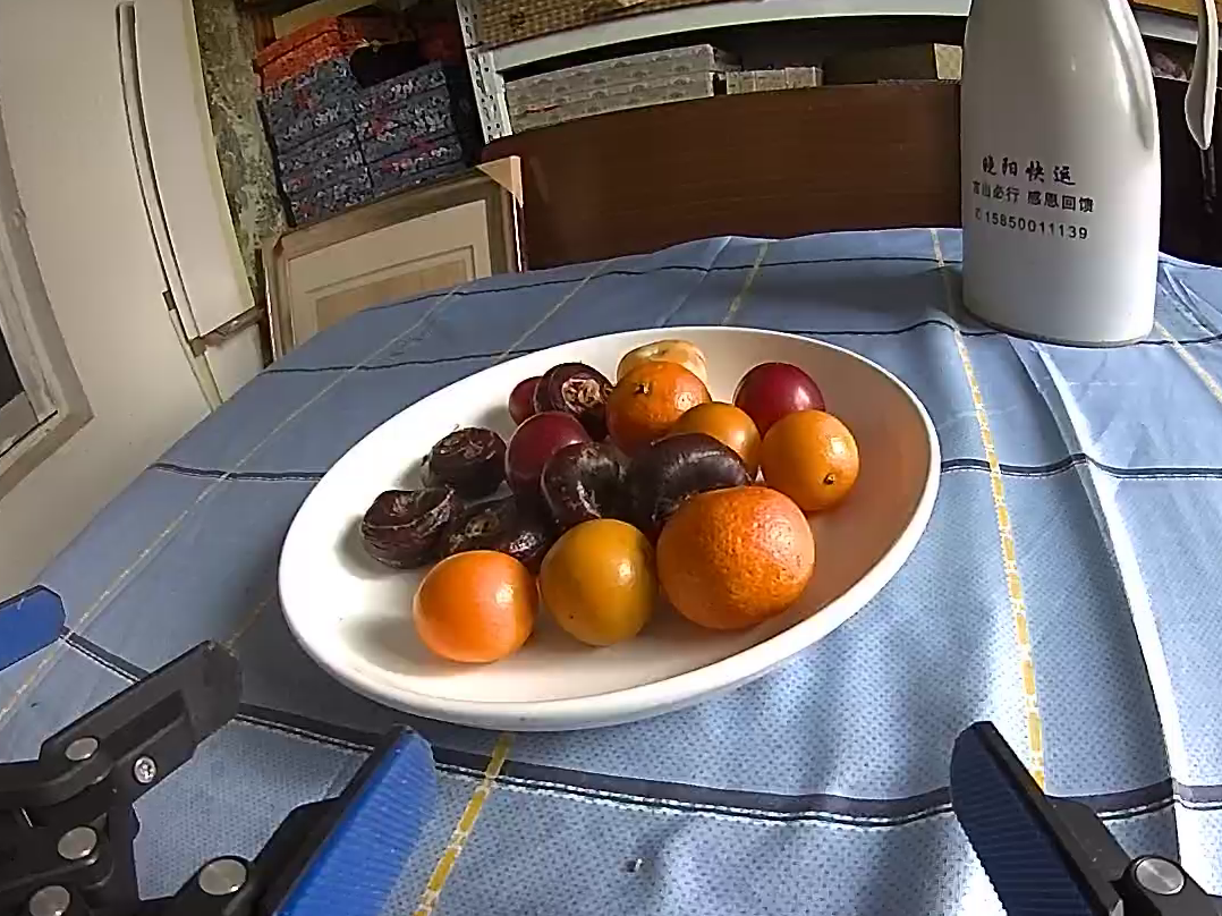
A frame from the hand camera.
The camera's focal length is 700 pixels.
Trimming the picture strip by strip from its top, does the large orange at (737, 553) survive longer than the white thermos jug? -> yes
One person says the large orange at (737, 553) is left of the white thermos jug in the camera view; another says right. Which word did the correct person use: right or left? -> left
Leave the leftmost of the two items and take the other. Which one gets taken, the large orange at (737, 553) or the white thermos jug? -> the white thermos jug
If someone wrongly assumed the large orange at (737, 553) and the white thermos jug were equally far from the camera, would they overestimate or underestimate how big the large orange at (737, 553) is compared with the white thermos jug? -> overestimate
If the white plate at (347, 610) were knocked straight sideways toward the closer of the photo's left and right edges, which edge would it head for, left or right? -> left
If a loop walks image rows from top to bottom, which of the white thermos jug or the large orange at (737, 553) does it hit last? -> the large orange
